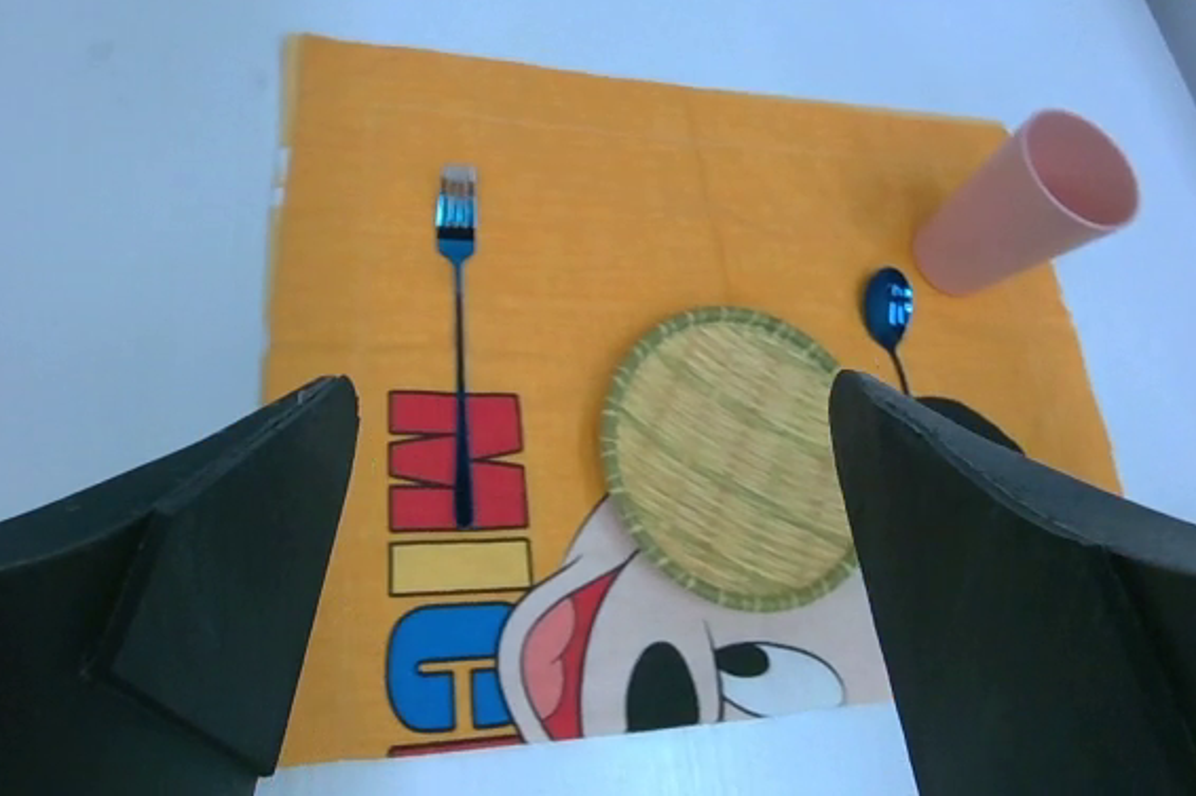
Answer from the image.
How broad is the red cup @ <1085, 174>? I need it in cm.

approx. 7.3 cm

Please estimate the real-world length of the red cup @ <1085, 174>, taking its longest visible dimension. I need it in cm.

approx. 13.9 cm

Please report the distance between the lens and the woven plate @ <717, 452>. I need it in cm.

approx. 48.9 cm

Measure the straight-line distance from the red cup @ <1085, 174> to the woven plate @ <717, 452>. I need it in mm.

approx. 303 mm

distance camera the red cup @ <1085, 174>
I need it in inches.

approx. 20.9 in

